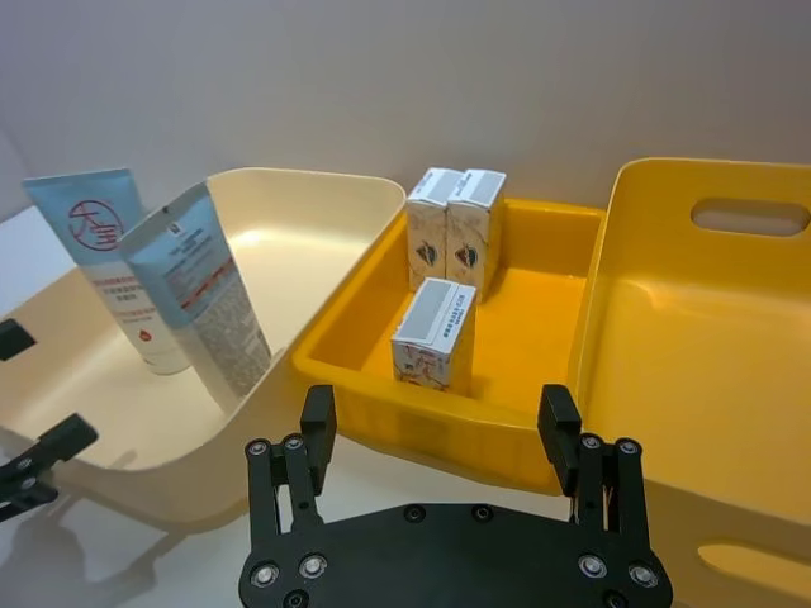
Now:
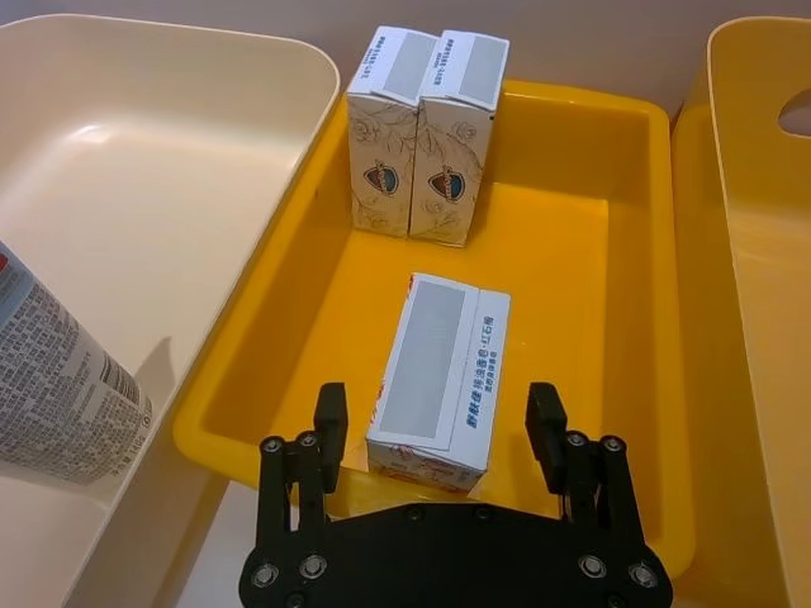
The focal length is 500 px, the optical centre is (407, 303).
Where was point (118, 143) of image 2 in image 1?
[265, 242]
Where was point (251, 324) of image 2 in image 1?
[339, 315]
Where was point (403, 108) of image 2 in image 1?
[438, 207]
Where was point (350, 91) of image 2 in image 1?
[408, 199]
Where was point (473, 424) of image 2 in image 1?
[446, 337]
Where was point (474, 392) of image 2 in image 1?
[449, 324]
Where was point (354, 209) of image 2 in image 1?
[410, 276]
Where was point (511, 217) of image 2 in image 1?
[518, 287]
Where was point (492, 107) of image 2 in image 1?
[487, 205]
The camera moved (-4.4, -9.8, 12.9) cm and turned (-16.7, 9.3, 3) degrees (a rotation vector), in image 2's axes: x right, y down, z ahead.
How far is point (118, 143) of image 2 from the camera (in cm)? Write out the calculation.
In image 1: (265, 242)
Lens distortion: small
Without the rotation = (265, 242) rotated by (16.7, -9.3, -3) degrees = (147, 85)
Parallax in y = 85 - 143 = -58 px
Pixels from centre = 85 - 303 = -218 px
Depth = (focal length × move down - pixels from centre × move ahead) / parallax = (500 × (-9.8) - (-218) × 12.9) / (-58) = (-4900 - (-2812.2)) / (-58) = -2087.8 / (-58) = 36.0 cm
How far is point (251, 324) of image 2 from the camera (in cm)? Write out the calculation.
In image 1: (339, 315)
Lens distortion: small
Without the rotation = (339, 315) rotated by (16.7, -9.3, -3) degrees = (246, 170)
Parallax in y = 170 - 324 = -154 px
Pixels from centre = 170 - 303 = -133 px
Depth = (focal length × move down - pixels from centre × move ahead) / parallax = (500 × (-9.8) - (-133) × 12.9) / (-154) = (-4900 - (-1715.7)) / (-154) = -3184.3 / (-154) = 20.7 cm
